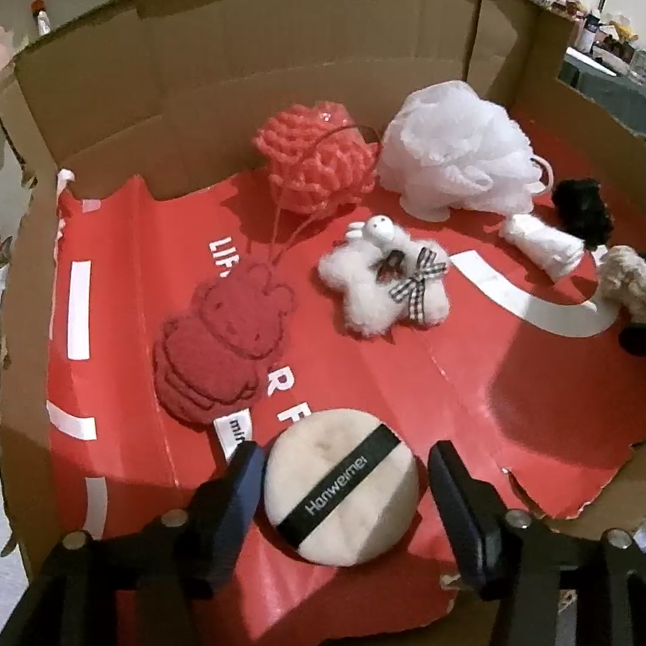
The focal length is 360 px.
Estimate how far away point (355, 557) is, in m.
0.107
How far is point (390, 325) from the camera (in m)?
0.153
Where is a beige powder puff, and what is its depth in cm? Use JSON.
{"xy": [342, 488], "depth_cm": 11.4}
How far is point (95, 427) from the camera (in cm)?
11.3
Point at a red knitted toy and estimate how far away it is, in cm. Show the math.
Position in the image: (223, 342)
Edges: (187, 308), (264, 380)
Size in the image = sqrt((264 - 187)^2 + (380 - 308)^2) = 105 px
True size ≈ 3.8 cm
Depth = focal length * true size / size in the image = 360 * 3.8 / 105 = 13.0 cm
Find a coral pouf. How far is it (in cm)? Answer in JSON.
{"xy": [318, 159], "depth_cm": 15.0}
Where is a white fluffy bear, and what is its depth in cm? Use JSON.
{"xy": [383, 280], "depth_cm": 15.4}
